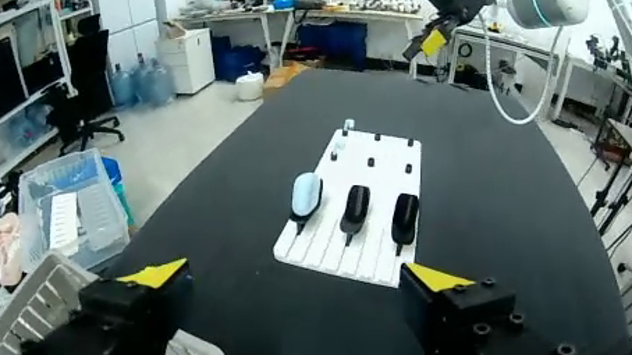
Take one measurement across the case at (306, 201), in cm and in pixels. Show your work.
Actual span ≈ 6.3 cm
Opposite edges: (304, 225), (309, 171)
Span in pixels = sqrt((309 - 304)^2 + (225 - 171)^2) = 54 px
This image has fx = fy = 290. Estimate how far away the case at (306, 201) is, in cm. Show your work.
Distance = focal length * actual span / span in pixels = 290 * 6.3 / 54 = 33.8 cm
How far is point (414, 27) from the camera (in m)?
2.651
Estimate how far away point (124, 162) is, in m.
1.891
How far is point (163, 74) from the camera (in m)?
2.596
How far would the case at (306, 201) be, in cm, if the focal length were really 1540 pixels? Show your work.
Distance = focal length * actual span / span in pixels = 1540 * 6.3 / 54 = 179.7 cm
